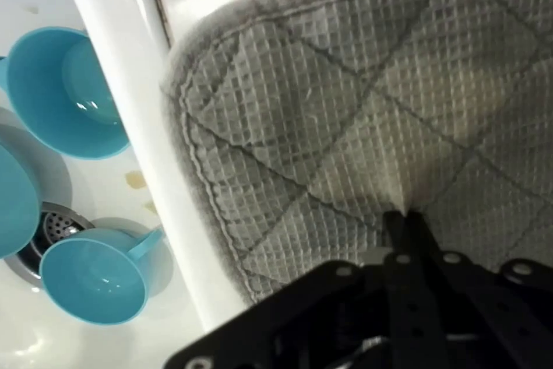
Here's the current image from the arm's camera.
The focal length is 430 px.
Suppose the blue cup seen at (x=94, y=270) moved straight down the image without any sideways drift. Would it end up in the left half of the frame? Yes.
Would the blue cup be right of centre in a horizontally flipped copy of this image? Yes.
